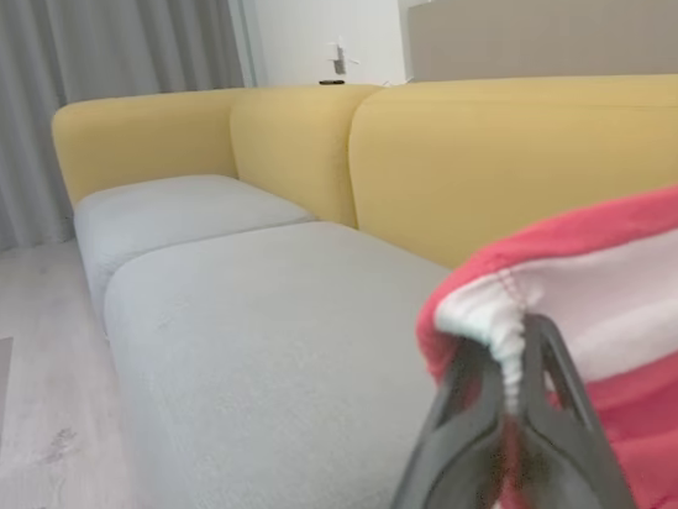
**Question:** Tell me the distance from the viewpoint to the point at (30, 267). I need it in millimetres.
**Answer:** 3058

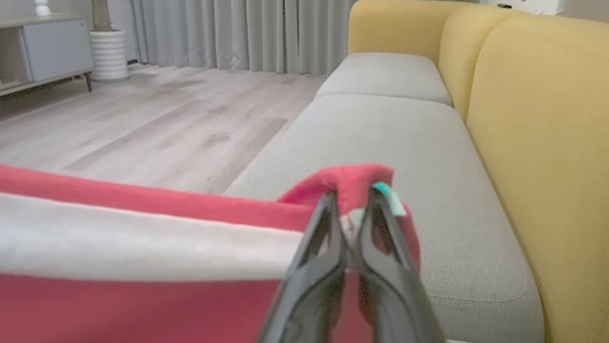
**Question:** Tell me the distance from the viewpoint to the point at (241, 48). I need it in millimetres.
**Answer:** 3828

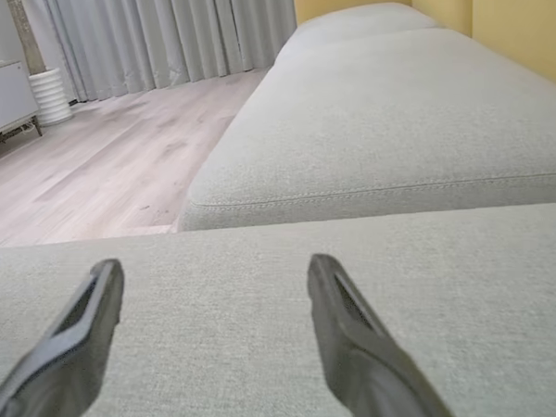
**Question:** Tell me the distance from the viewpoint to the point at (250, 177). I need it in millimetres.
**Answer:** 603

